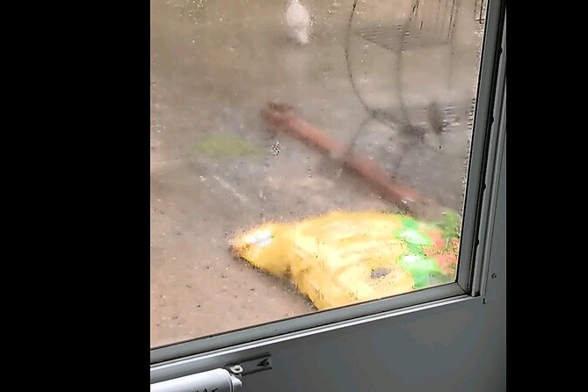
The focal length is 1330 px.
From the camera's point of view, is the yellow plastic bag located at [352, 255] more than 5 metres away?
no
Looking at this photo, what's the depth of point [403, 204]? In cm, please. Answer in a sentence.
The z-distance from the camera to point [403, 204] is 335.2 centimetres.
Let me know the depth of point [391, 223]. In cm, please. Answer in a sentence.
From where the picture was taken, point [391, 223] is about 334.8 centimetres away.
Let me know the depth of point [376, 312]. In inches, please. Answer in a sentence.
Seen from the camera, point [376, 312] lies at a depth of 132.2 inches.
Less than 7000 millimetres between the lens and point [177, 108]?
yes
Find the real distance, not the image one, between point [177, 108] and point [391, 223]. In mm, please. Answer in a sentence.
A string stretched from point [177, 108] to point [391, 223] would measure 676 millimetres.
